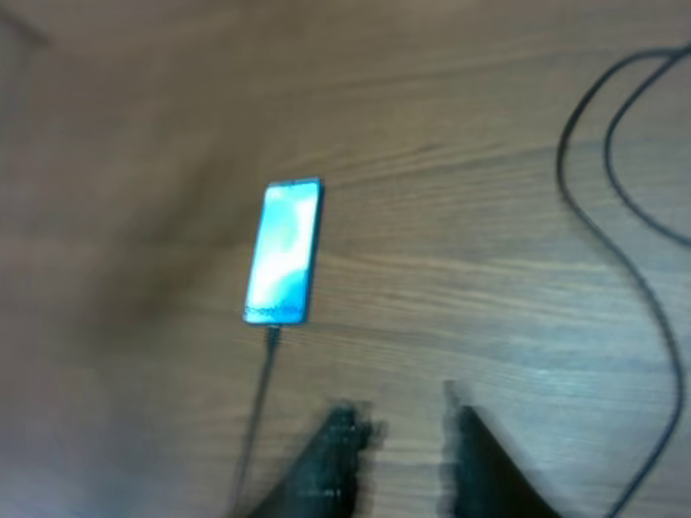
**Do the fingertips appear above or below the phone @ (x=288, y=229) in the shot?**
below

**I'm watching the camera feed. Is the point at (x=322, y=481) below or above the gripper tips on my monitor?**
below

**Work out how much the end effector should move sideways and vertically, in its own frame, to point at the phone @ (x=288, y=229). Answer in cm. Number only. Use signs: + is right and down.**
(-13.9, 11.4)

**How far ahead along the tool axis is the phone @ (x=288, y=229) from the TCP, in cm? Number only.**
40.3

